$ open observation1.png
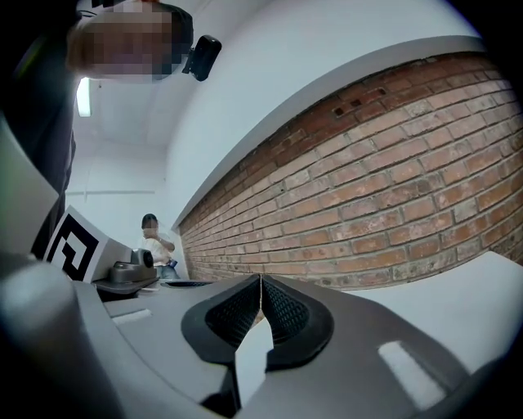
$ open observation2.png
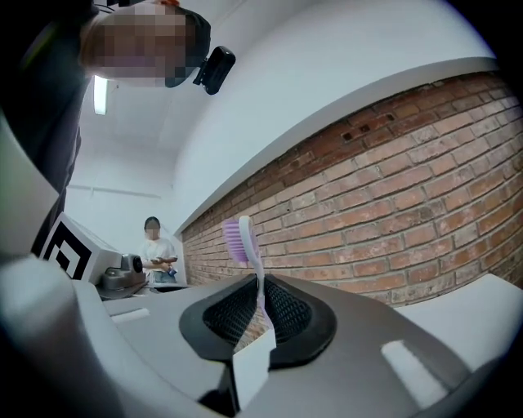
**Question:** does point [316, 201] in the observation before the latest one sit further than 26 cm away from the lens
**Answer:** Yes

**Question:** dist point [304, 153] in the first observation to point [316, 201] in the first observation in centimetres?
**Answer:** 18.9 cm

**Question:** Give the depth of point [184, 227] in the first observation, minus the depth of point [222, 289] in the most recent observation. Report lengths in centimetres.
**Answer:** 143.7 cm

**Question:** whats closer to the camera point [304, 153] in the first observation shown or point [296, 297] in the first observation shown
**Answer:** Point [296, 297] in the first observation shown

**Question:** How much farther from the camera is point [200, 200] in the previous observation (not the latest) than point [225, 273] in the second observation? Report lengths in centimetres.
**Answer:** 16.7 cm

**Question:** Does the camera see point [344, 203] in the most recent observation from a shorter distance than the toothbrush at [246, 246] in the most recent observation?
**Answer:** No

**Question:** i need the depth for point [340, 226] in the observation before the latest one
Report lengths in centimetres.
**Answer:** 36.4 cm

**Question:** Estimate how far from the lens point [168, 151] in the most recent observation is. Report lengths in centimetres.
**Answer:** 199.2 cm

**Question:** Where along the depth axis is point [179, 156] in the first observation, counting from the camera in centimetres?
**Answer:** 114.8 cm

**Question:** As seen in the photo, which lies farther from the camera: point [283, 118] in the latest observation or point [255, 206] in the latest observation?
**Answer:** Point [255, 206] in the latest observation

